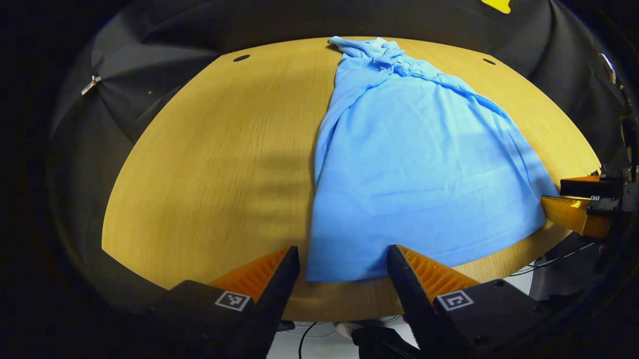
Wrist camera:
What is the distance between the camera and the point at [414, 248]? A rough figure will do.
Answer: approximately 5 inches
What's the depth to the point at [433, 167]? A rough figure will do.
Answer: approximately 6 inches
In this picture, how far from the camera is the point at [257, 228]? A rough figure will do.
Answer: approximately 6 inches
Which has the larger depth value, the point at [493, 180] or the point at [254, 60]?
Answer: the point at [254, 60]
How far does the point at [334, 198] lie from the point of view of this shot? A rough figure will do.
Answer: approximately 6 inches
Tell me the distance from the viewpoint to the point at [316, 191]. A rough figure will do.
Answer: approximately 6 inches
